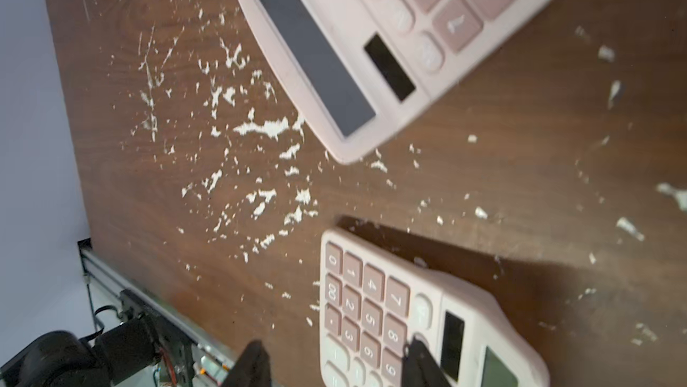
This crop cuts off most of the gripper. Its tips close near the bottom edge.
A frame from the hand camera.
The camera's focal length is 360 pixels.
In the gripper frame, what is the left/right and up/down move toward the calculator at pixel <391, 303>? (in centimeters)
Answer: 3.3 cm to the right, 6.5 cm down
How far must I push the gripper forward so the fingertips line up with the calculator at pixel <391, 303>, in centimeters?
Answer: about 8.2 cm
